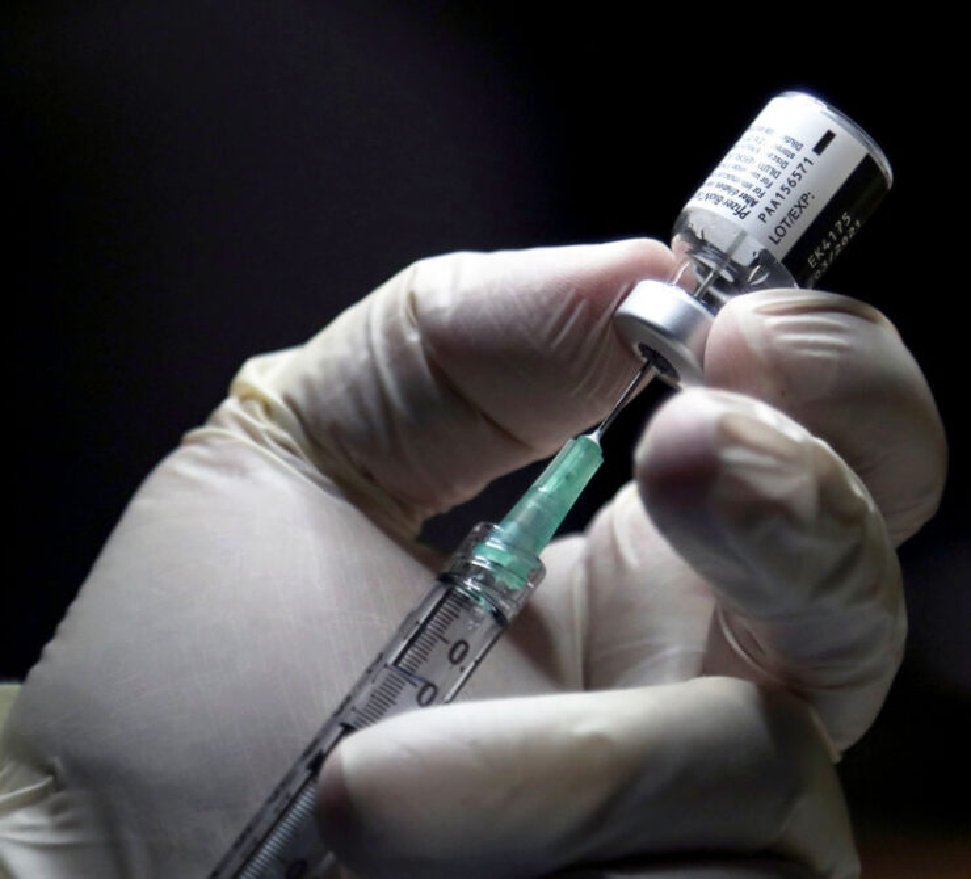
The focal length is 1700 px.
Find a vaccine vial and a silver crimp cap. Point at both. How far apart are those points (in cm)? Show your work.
Vaccine vial: pixel (759, 226), depth: about 18.5 cm
Silver crimp cap: pixel (667, 328), depth: about 18.6 cm
Offset in the image plane: about 1.5 cm
Depth offset = 18.6 - 18.5 = 0.1 cm
Distance = sqrt(offset in the image plane^2 + depth offset^2) = sqrt(1.5^2 + 0.1^2) = 1.5 cm
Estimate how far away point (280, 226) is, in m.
0.28
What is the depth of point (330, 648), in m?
0.21
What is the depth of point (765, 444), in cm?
16.6
